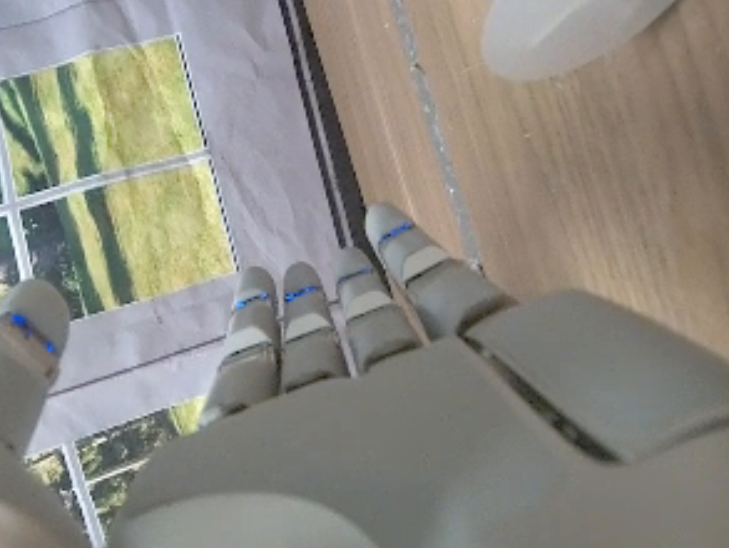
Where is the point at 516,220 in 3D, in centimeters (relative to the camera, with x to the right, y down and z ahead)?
(6.6, -2.2, 26.0)

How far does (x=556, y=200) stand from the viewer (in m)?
0.223

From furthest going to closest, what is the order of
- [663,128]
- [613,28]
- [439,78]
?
[439,78] → [663,128] → [613,28]

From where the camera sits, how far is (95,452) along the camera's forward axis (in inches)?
19.75

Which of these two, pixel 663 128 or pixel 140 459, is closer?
pixel 663 128

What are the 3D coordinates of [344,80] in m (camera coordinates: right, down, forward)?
(-0.020, -0.157, 0.491)

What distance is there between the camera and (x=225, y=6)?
549 mm

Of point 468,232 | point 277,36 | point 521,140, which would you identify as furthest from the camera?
point 277,36

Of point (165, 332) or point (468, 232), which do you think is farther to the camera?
point (165, 332)

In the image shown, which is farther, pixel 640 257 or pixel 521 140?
pixel 521 140

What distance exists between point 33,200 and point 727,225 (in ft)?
1.751

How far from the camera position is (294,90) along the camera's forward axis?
1.860ft

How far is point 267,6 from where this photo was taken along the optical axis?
0.562 metres

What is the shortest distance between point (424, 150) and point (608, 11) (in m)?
0.218

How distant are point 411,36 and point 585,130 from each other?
0.486 feet

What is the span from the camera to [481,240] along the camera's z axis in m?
0.304

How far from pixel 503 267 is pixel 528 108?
89mm

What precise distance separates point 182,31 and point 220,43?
0.127 ft

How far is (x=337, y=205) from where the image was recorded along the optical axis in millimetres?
575

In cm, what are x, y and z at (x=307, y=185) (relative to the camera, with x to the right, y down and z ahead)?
(-6.2, -8.4, 56.8)

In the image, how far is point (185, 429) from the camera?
52.5 centimetres

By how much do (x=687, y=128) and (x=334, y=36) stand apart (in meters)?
0.372

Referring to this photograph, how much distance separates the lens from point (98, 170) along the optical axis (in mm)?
507
